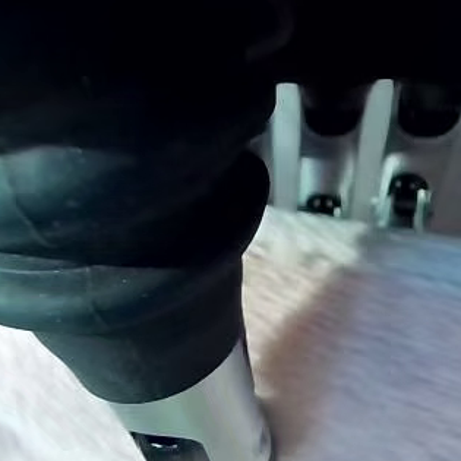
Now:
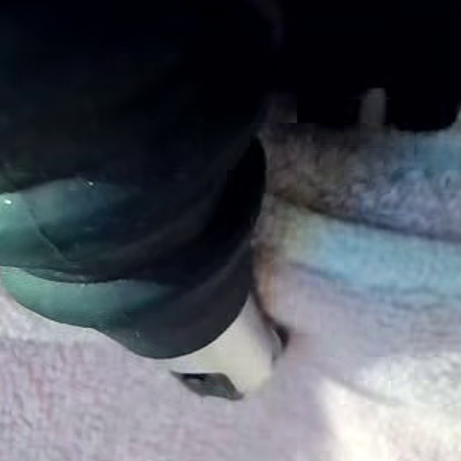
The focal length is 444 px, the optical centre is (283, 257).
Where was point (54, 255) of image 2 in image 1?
on the gripper
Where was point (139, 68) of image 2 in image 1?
on the gripper
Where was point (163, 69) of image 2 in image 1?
on the gripper
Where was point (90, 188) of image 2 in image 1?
on the gripper
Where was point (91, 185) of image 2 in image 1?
on the gripper
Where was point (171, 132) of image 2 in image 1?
on the gripper
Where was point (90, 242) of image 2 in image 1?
on the gripper
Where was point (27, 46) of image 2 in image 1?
on the gripper
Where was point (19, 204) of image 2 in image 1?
moved
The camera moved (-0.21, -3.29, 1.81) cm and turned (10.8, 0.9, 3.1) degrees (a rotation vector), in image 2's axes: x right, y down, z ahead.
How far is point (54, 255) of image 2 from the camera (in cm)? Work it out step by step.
In image 1: it moves with the camera, so can't triangulate
Depth ≈ 6.0 cm
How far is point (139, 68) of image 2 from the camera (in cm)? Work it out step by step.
In image 1: it moves with the camera, so can't triangulate
Depth ≈ 5.0 cm
